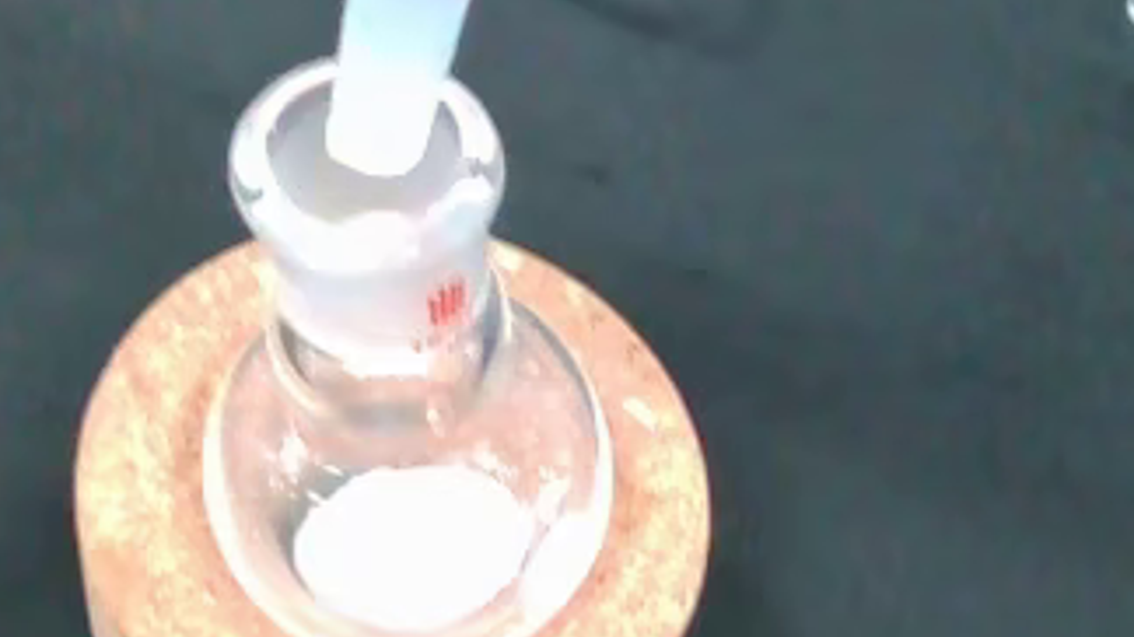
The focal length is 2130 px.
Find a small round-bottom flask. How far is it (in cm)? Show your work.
Location: (407, 474)
Opposite edges: (242, 355), (590, 385)
Span in pixels = √((590 − 242)² + (385 − 355)²) = 349 px
True span ≈ 4.3 cm
Depth = focal length × true span ÷ span in pixels = 2130 × 4.3 ÷ 349 = 26.2 cm
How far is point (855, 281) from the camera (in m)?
0.331
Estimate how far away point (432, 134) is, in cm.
21.8
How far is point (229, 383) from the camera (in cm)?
25.6
